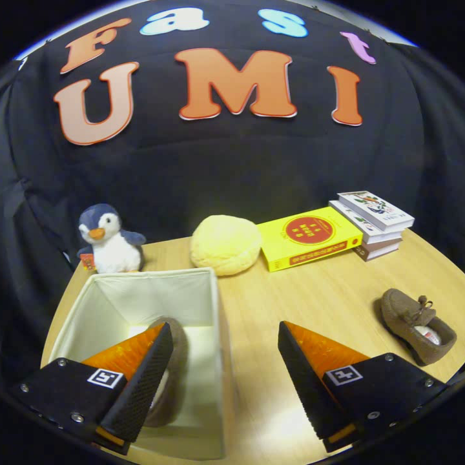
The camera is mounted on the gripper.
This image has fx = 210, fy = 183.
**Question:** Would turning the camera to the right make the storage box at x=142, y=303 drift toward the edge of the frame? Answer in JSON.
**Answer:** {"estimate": "yes"}

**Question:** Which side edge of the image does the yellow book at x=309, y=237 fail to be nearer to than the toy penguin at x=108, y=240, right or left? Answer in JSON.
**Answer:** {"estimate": "left"}

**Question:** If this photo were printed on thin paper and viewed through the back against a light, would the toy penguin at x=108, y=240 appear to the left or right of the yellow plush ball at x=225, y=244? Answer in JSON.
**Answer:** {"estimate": "right"}

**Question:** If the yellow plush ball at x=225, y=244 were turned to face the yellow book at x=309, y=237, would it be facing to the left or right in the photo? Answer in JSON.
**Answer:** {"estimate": "right"}

